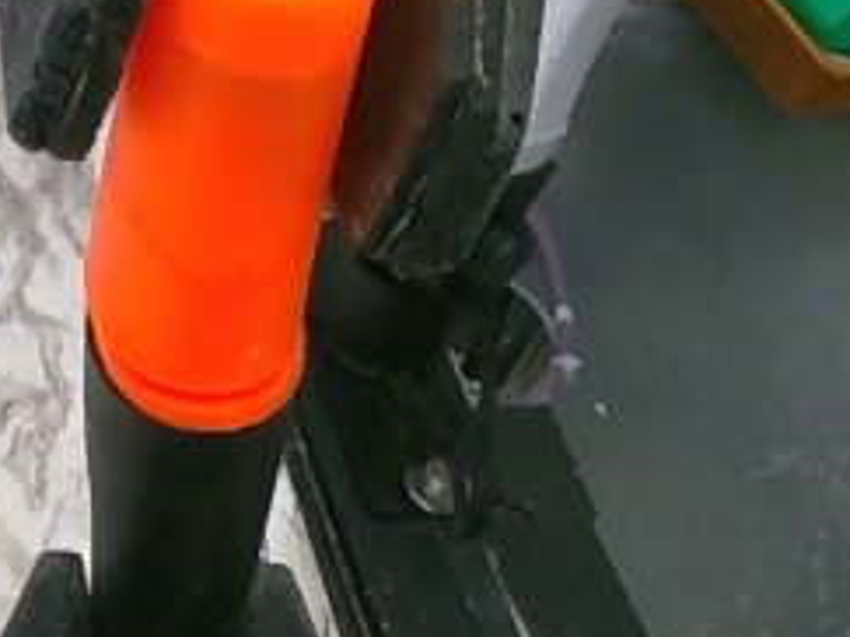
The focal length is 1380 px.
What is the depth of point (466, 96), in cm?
8.5
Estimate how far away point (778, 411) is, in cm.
71.5
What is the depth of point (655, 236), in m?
0.78
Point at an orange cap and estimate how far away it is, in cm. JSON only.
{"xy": [257, 15], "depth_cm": 8.0}
